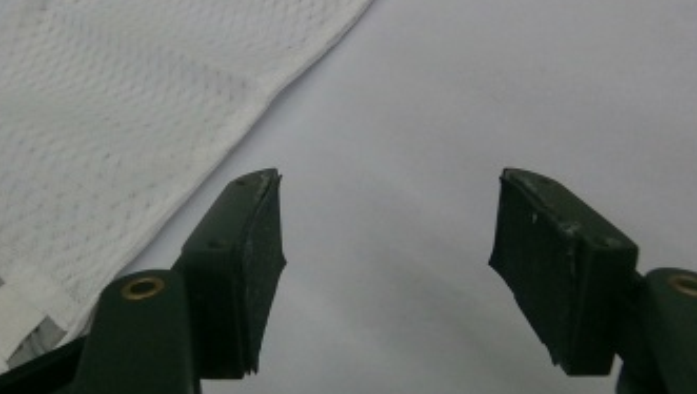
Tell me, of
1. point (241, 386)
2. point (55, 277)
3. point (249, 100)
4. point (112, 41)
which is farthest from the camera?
point (112, 41)

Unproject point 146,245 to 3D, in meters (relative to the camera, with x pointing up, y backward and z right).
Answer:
(-0.016, -0.158, -0.069)

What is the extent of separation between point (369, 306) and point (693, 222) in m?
0.105

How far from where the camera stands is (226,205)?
8.6cm

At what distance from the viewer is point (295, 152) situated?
171mm

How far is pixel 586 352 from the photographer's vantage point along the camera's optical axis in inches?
2.89

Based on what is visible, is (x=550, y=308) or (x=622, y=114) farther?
(x=622, y=114)

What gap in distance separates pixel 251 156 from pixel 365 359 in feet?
0.273

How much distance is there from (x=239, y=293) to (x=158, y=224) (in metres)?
0.101

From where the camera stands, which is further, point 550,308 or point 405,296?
point 405,296

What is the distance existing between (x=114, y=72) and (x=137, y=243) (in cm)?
8.7

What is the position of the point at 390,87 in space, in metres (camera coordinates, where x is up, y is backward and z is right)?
(0.043, -0.180, 0.017)

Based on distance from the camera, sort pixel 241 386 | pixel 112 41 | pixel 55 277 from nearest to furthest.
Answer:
pixel 241 386
pixel 55 277
pixel 112 41

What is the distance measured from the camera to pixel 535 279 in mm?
82

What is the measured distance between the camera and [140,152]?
0.177m

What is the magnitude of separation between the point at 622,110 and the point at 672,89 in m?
0.021

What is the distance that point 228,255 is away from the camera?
7.1 centimetres

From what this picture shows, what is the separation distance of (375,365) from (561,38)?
14.4cm

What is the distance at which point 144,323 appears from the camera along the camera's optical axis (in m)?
0.062

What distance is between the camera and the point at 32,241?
0.165 metres

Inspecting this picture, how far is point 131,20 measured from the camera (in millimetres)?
216

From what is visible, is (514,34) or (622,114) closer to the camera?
(622,114)

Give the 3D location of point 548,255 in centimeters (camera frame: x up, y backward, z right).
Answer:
(-1.0, -7.8, 3.4)
